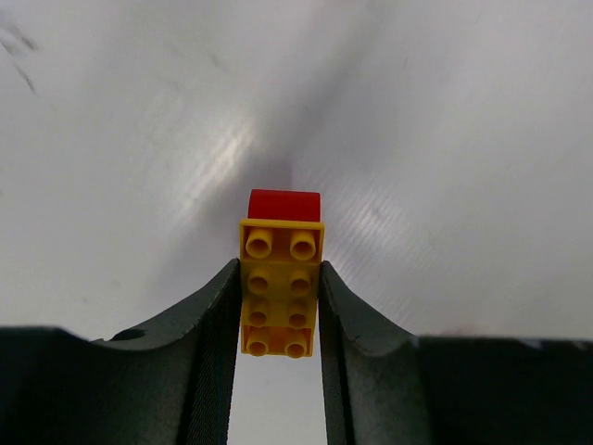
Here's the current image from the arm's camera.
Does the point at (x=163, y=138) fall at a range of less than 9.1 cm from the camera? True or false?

False

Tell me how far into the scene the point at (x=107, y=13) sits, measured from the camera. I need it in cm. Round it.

19 cm

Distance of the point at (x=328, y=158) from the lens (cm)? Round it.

21 cm

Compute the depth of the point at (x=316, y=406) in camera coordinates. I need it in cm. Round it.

25 cm

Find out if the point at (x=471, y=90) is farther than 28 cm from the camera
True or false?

False

